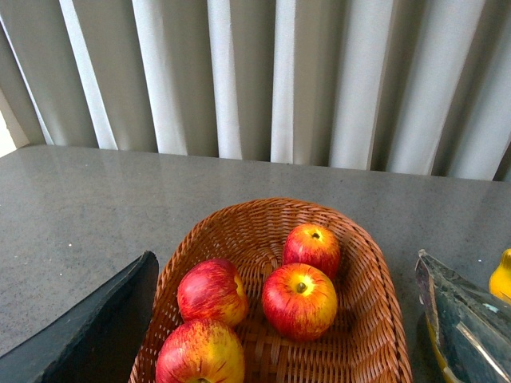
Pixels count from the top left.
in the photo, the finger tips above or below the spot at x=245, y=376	Above.
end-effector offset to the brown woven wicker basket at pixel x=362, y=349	Right by 95 mm, then down by 211 mm, then forward by 113 mm.
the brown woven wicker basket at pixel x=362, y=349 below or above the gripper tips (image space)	Below.
